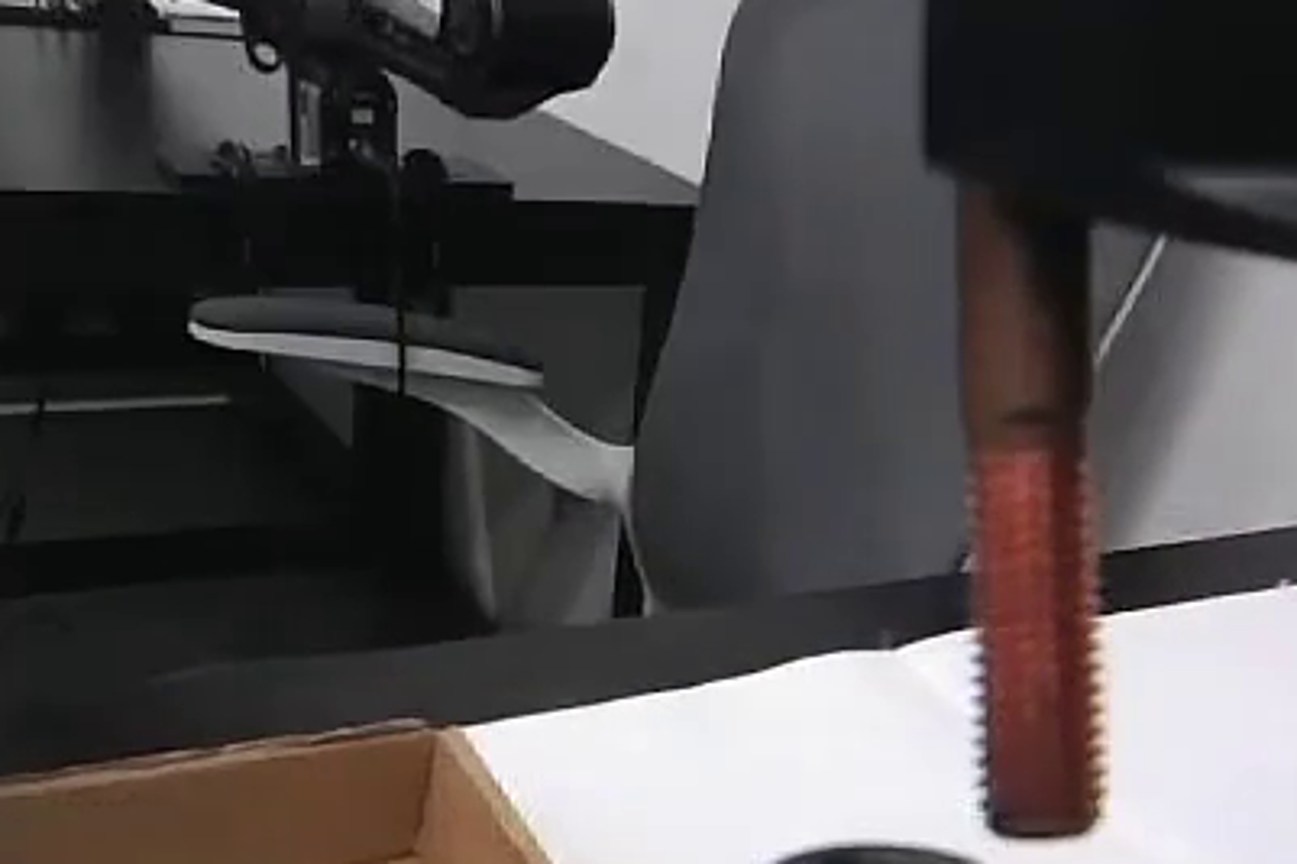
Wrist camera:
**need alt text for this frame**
Wrist-camera view of a reddish, ridged-edge finger above a white-covered table, with a grey chair and black equipment behind.

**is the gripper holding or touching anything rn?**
Nothing that I can see

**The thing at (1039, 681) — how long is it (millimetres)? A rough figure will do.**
~40 mm

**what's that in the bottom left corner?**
It's an open brown cardboard box, partly cut off by the frame.

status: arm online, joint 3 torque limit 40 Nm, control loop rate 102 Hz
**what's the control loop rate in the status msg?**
The control loop rate is 102 Hz.

